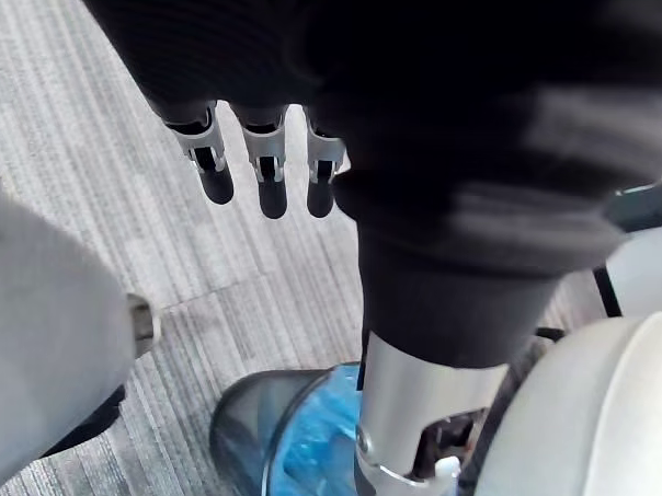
Operator: How far does the camera sit from the point at (523, 191)?
A) 2.8 centimetres
B) 5.6 centimetres
Robot: B)
Operator: Which sits further from the lens, the point at (639, 431) or the point at (413, 281)?
A) the point at (413, 281)
B) the point at (639, 431)
Robot: B)
Operator: The point at (639, 431) and the point at (315, 84): distance?
A) 55.7 centimetres
B) 92.1 centimetres
C) 20.4 centimetres
D) 33.7 centimetres
Robot: A)
Operator: Need depth of the point at (315, 84) from the camera.
A) 13.8 centimetres
B) 6.8 centimetres
C) 28.3 centimetres
D) 3.3 centimetres
Robot: B)
Operator: the depth at the point at (135, 39)?
A) 11.5 centimetres
B) 7.0 centimetres
Robot: B)
Operator: what is distance of the point at (238, 1) to the camera
A) 6.2 centimetres
B) 13.3 centimetres
Robot: A)
Operator: Check whether the distance from the camera to the point at (319, 75) exceeds 20 centimetres.
A) No
B) Yes
Robot: A)
Operator: Quick check: how far is the point at (238, 1) from the point at (523, 191)?
A) 16.9 centimetres
B) 6.0 centimetres
C) 10.1 centimetres
Robot: B)
